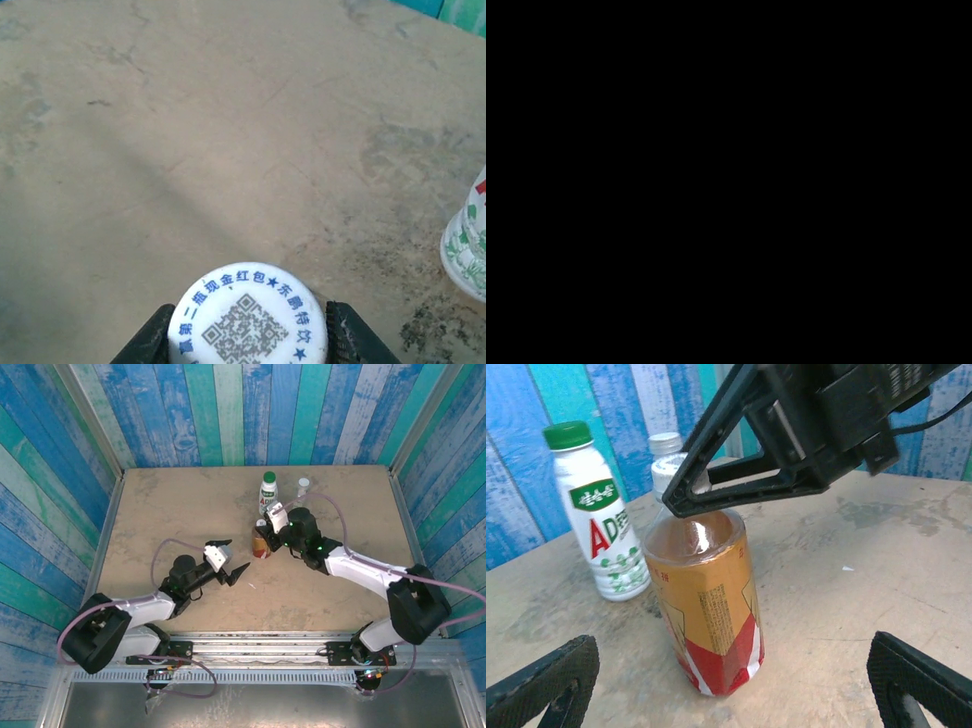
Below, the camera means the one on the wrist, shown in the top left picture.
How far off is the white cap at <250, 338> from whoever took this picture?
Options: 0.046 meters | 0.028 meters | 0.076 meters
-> 0.076 meters
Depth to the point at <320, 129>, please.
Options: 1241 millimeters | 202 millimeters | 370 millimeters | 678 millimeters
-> 370 millimeters
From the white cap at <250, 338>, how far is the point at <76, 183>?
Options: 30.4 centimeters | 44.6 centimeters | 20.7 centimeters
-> 30.4 centimeters
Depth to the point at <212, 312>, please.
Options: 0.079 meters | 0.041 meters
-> 0.079 meters
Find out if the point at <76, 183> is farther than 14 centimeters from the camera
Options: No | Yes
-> Yes
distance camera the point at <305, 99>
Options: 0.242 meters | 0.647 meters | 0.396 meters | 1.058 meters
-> 0.396 meters
